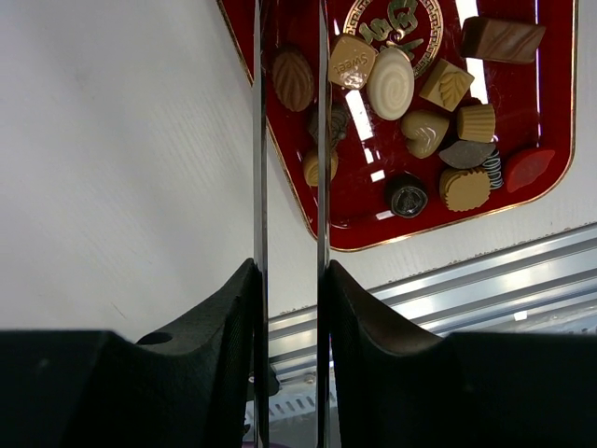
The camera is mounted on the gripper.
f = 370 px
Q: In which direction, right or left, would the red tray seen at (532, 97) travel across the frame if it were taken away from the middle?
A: right
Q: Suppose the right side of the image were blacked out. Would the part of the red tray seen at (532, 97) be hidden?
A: yes
